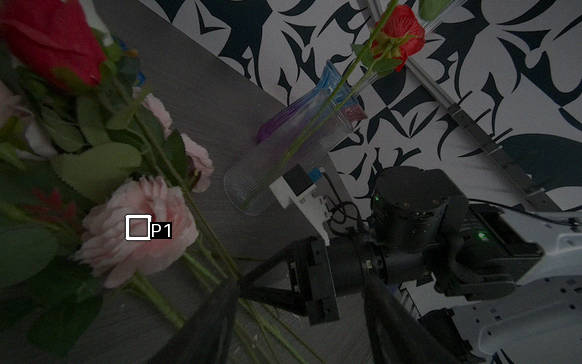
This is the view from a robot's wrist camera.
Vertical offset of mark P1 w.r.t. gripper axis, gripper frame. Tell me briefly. 0.4 cm up in the tool frame.
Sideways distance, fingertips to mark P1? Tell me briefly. Best guess: 9.8 cm left.
